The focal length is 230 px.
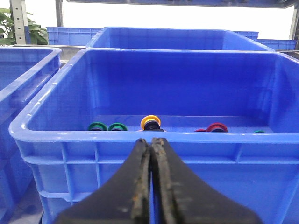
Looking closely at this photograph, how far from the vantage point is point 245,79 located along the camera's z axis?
51.6cm

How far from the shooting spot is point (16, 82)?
0.310m

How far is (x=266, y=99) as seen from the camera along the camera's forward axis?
0.527m

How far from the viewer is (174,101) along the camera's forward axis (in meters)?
0.533

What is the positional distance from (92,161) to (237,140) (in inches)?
5.29

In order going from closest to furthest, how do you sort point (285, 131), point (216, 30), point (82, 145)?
point (82, 145) → point (285, 131) → point (216, 30)

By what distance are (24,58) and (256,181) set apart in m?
0.472

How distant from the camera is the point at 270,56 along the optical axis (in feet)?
1.609

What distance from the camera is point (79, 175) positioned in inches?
8.83

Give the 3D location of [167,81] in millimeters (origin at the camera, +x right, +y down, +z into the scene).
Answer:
(40, -46, 510)

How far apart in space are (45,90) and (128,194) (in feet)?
0.841

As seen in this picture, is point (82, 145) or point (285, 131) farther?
point (285, 131)

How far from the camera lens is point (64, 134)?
0.205 meters

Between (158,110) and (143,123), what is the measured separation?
0.120m

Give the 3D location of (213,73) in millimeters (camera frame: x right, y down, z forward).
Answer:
(141, -61, 507)

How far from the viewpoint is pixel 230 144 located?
0.695 feet

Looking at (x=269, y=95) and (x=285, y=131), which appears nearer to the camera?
(x=285, y=131)
